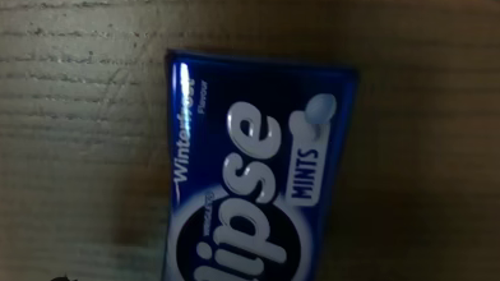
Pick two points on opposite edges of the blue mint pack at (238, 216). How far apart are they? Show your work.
Actual span ≈ 3.1 cm
Opposite edges: (172, 211), (323, 224)
Apparent span = √((323 - 172)² + (224 - 211)²) = 152 px
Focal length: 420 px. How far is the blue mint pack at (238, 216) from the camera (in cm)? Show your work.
Distance from the camera = focal length · actual span / apparent span = 420 · 3.1 / 152 = 8.6 cm
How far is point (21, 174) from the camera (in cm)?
10.9
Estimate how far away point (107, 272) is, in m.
0.117
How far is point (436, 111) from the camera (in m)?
0.105
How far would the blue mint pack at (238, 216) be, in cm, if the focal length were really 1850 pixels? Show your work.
Distance from the camera = focal length · actual span / apparent span = 1850 · 3.1 / 152 = 37.7 cm
